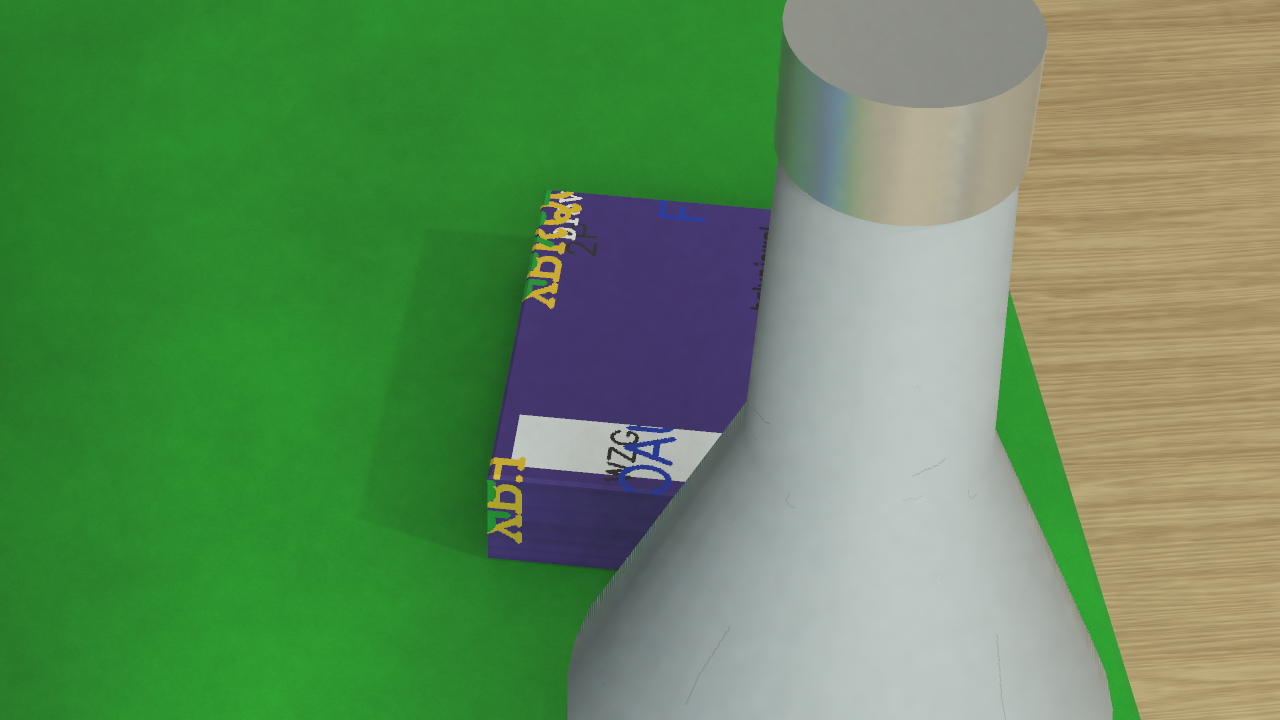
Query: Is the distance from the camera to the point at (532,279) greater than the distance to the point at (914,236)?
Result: Yes
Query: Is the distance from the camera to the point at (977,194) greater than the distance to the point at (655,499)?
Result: No
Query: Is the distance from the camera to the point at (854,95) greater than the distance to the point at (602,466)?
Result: No
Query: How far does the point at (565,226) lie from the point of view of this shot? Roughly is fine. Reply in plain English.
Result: About 74cm.
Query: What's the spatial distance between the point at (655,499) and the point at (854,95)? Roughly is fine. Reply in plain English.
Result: Around 35cm, point to point.
